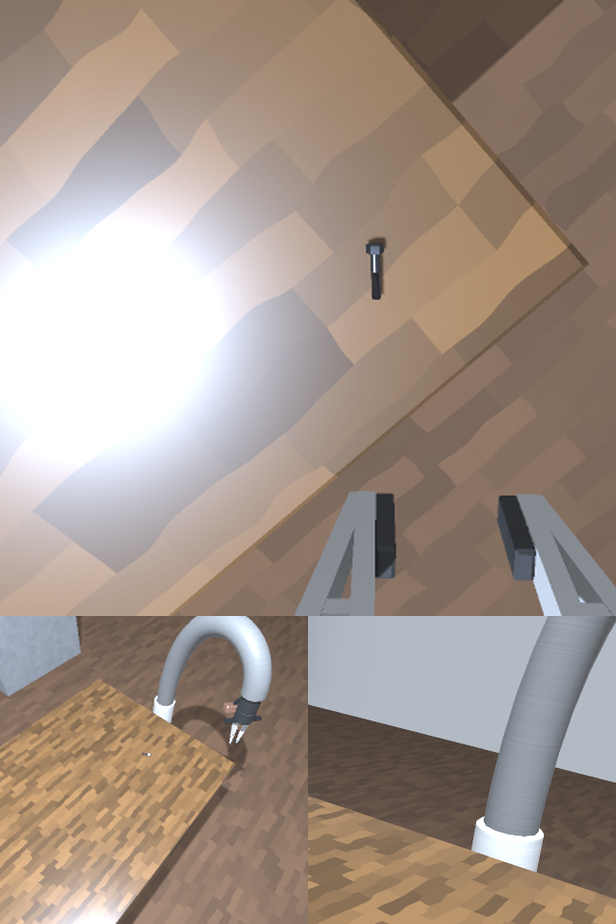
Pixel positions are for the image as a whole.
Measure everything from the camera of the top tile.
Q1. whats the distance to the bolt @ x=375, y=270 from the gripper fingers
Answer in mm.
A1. ~137 millimetres

